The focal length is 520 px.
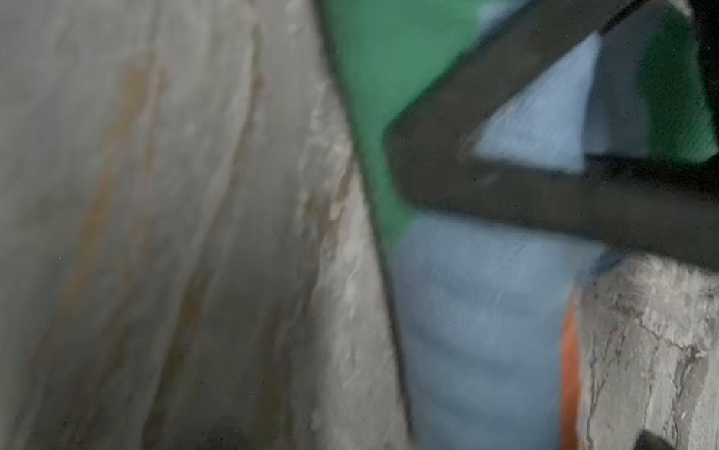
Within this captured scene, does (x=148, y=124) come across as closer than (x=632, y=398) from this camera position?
Yes

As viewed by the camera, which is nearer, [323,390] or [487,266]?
[487,266]

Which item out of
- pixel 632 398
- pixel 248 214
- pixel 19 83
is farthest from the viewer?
pixel 632 398

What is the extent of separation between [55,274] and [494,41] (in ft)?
0.24

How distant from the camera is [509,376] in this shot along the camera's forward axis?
0.335 feet

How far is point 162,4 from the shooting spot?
87 mm

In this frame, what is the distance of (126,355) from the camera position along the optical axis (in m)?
0.09

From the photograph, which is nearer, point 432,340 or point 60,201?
point 60,201

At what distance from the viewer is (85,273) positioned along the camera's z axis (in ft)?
0.28

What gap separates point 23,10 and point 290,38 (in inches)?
1.59

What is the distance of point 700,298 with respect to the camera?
0.26m

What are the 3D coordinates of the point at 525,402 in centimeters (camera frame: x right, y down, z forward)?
(3.4, 3.4, 10.4)

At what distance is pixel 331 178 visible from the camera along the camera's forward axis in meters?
0.11

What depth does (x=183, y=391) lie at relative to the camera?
0.10 metres

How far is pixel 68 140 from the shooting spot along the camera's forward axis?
0.08 m

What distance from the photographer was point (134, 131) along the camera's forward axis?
0.288ft

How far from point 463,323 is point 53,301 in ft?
0.22

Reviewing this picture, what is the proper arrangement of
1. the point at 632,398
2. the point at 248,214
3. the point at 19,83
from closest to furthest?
1. the point at 19,83
2. the point at 248,214
3. the point at 632,398

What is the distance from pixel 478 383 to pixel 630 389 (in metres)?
0.15

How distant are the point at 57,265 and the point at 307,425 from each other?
0.06 meters

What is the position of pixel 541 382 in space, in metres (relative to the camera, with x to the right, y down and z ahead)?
(0.038, 0.030, 0.103)

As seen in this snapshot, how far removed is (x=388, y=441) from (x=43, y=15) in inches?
4.13

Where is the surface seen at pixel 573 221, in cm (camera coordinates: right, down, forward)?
(3.5, -0.1, 7.9)
